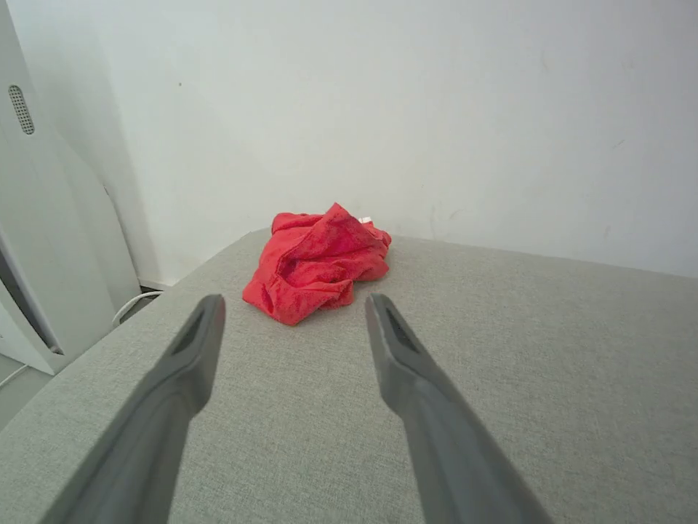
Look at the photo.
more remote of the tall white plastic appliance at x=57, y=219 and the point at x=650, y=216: tall white plastic appliance at x=57, y=219
